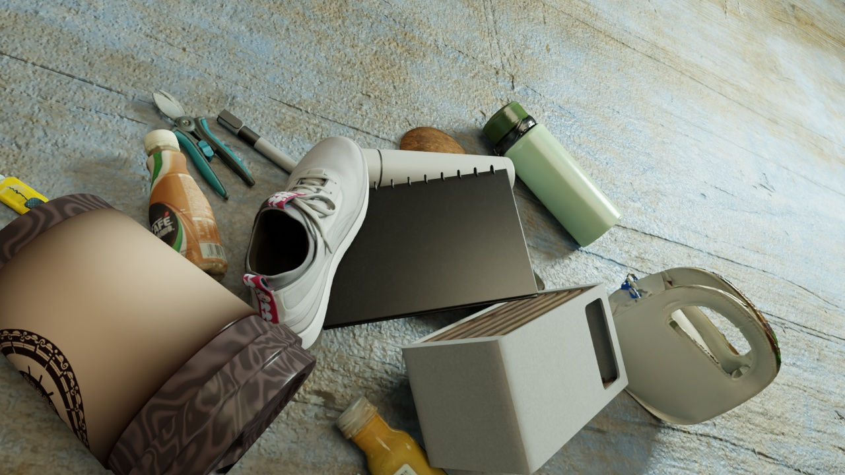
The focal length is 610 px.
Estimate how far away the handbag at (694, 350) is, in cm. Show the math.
Opposite edges: (620, 348), (779, 348)
Actual size across the view ≈ 19.9 cm
Apparent size = 779 - 620 = 159 px
Distance = focal length × actual size / apparent size = 610 × 19.9 / 159 = 76.3 cm
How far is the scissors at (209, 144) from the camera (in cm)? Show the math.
Opposite edges: (169, 94), (247, 185)
Actual size across the view ≈ 13.2 cm
Apparent size = √((247 - 169)² + (185 - 94)²) = 120 px
Distance = focal length × actual size / apparent size = 610 × 13.2 / 120 = 67.1 cm
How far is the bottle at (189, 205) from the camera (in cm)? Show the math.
Opposite edges: (147, 133), (220, 281)
Actual size across the view ≈ 16.3 cm
Apparent size = √((220 - 147)² + (281 - 133)²) = 165 px
Distance = focal length × actual size / apparent size = 610 × 16.3 / 165 = 60.3 cm
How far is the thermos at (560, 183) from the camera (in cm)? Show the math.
Opposite edges: (496, 113), (605, 233)
Actual size across the view ≈ 23.6 cm
Apparent size = √((605 - 496)² + (233 - 113)²) = 162 px
Distance = focal length × actual size / apparent size = 610 × 23.6 / 162 = 88.9 cm
